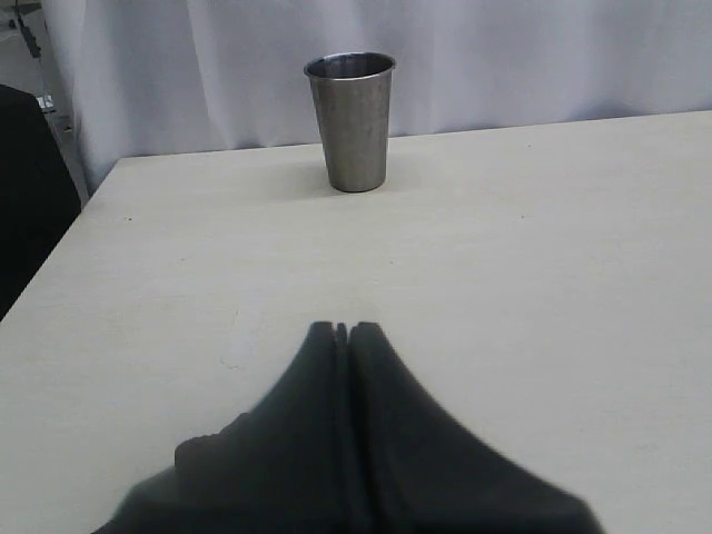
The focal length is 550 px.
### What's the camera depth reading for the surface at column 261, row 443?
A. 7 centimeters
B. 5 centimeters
A

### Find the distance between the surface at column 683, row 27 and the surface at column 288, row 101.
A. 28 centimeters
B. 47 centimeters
B

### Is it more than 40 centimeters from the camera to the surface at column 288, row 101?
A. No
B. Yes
B

